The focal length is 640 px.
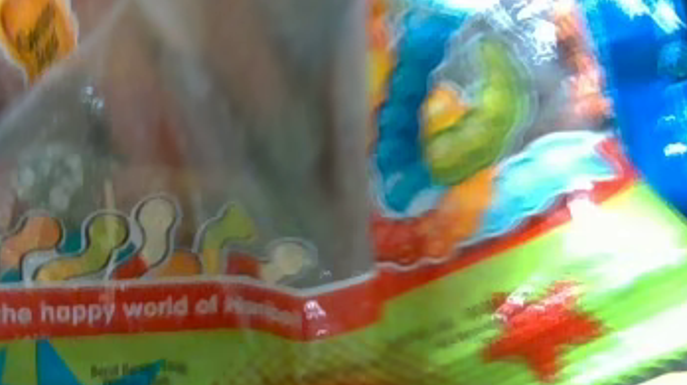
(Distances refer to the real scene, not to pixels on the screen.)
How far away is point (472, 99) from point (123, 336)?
0.251ft

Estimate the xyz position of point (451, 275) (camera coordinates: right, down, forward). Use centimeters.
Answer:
(1.9, 1.5, 11.7)

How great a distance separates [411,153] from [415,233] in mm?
15

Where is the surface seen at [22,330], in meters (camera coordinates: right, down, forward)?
(-0.054, 0.023, 0.103)

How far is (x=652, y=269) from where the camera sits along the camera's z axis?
0.121 metres

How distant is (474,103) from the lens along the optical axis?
12.3 centimetres

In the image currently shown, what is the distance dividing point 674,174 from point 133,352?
135 mm

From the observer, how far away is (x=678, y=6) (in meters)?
0.169

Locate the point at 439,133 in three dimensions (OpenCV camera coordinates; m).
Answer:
(0.017, -0.011, 0.121)

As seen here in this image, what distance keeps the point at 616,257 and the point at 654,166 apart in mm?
53

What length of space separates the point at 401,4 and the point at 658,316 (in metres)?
0.074

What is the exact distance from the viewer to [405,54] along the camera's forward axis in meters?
0.122

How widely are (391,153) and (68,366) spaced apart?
0.068m

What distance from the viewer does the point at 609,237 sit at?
0.396 feet

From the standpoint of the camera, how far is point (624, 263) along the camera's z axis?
0.121m

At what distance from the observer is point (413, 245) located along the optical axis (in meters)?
0.118

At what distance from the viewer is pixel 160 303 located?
0.110 metres

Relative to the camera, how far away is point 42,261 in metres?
0.108
